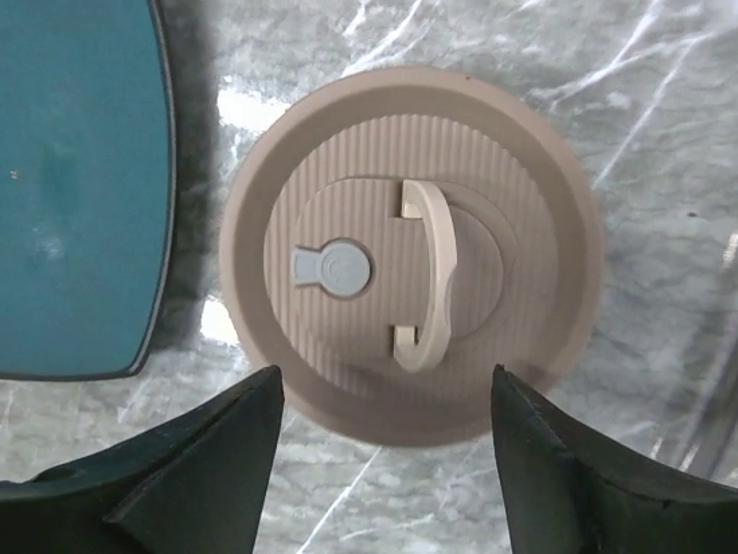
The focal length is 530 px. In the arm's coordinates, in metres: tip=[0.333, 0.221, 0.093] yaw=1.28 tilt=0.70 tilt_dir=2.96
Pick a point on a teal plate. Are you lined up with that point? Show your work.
Teal plate: at (67, 120)
Spot straight below the gripper: (399, 349)
Offset right in the picture ≈ -0.135 m
Offset up in the picture ≈ 0.086 m
Picture right, in the arm's axes = (cos(yaw), sin(yaw)) = (cos(1.28), sin(1.28)) = (0.287, 0.958)
Picture up, in the arm's axes = (-sin(yaw), cos(yaw)) = (-0.958, 0.287)
Move = offset right × picture right + offset up × picture up = -0.135 × (0.287, 0.958) + 0.086 × (-0.958, 0.287) = (-0.121, -0.105) m
Target = tip + move = (0.333, 0.221) + (-0.121, -0.105) = (0.212, 0.116) m
Distance to move = √((-0.121)² + (-0.105)²) = 0.160 m
Lined up (within 0.02 m)? 0.160 ≥ 0.02, so no
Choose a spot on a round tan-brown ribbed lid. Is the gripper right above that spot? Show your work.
Round tan-brown ribbed lid: at (412, 238)
Spot straight below the gripper: (399, 349)
Offset right in the picture ≈ 0.004 m
Offset up in the picture ≈ 0.039 m
Picture right, in the arm's axes = (cos(yaw), sin(yaw)) = (cos(1.28), sin(1.28)) = (0.287, 0.958)
Picture up, in the arm's axes = (-sin(yaw), cos(yaw)) = (-0.958, 0.287)
Move = offset right × picture right + offset up × picture up = 0.004 × (0.287, 0.958) + 0.039 × (-0.958, 0.287) = (-0.036, 0.015) m
Target = tip + move = (0.333, 0.221) + (-0.036, 0.015) = (0.297, 0.236) m
Distance to move = √((-0.036)² + 0.015²) = 0.039 m
Lined up (within 0.02 m)? 0.039 ≥ 0.02, so no
